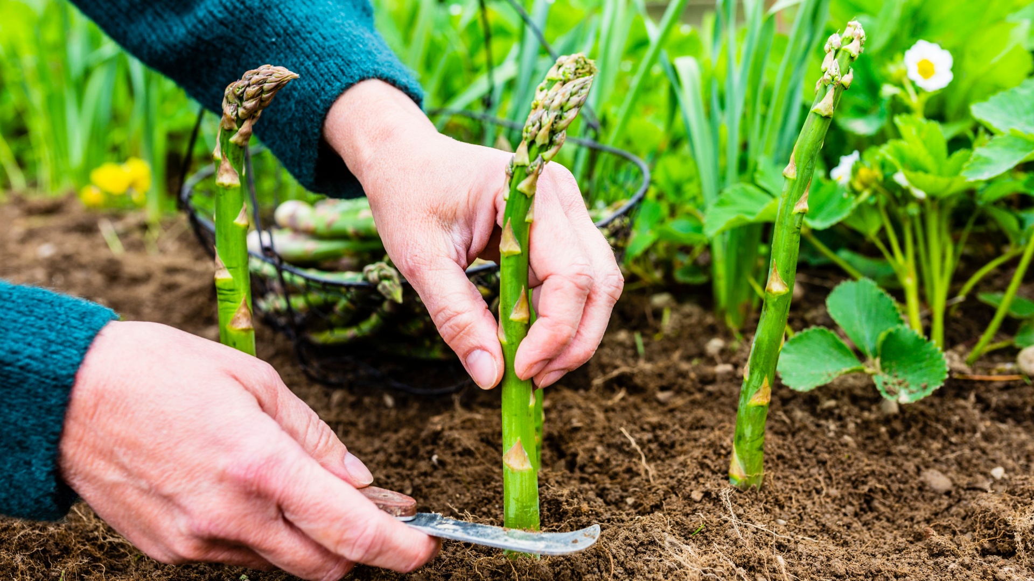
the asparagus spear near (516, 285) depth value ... 14.2 in
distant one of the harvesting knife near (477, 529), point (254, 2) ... point (254, 2)
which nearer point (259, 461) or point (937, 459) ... point (259, 461)
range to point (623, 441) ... 19.5 in
